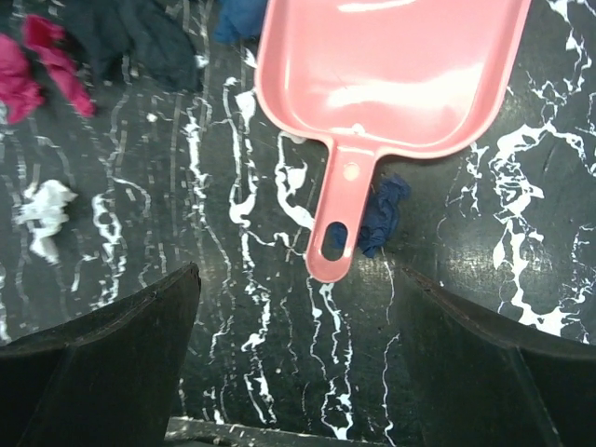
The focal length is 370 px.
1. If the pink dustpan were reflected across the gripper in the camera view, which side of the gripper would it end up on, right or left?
Left.
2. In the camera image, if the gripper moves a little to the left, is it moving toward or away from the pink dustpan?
Away from.
